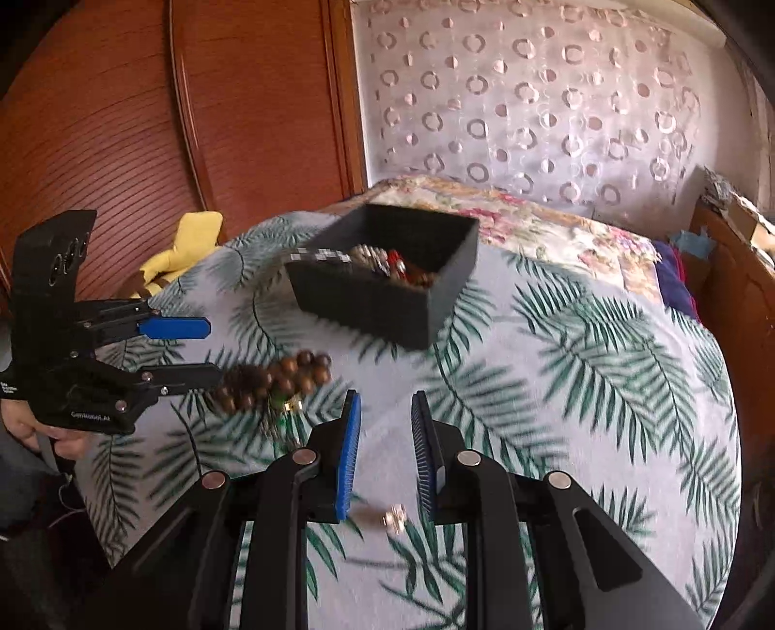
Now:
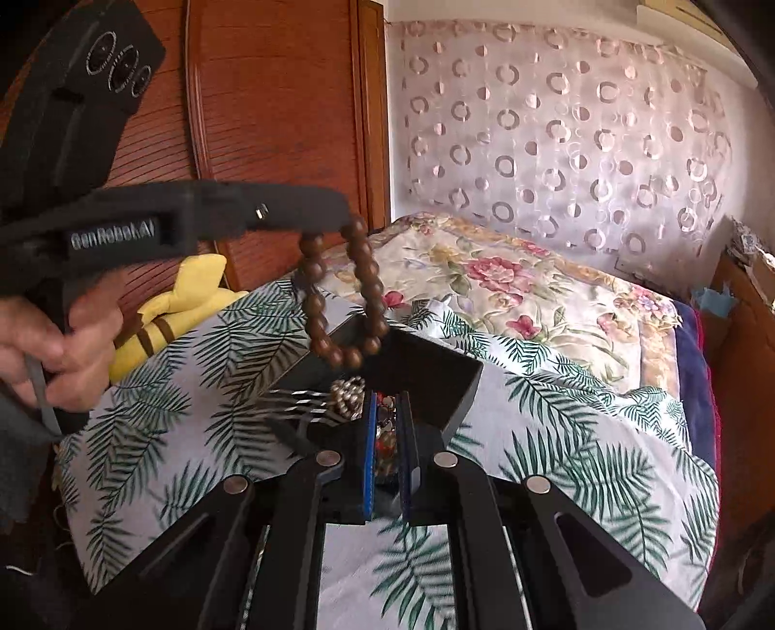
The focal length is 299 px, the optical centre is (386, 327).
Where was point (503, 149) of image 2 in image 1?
[474, 112]
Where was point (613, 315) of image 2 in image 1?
[593, 251]
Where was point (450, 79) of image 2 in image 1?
[418, 51]
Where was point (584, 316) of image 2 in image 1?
[565, 252]
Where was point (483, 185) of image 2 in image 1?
[457, 148]
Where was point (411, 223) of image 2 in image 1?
[391, 184]
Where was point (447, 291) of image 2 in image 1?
hidden
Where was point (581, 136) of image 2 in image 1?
[550, 96]
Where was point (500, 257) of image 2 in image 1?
[479, 208]
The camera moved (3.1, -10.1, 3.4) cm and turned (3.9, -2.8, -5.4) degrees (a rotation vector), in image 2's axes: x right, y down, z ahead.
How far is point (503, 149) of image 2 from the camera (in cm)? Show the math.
Same point in image 1: (474, 112)
Lens distortion: too large to triangulate
Estimated depth: about 154.7 cm
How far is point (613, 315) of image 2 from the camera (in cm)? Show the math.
Same point in image 1: (593, 251)
Lens distortion: too large to triangulate
Estimated depth: about 79.9 cm
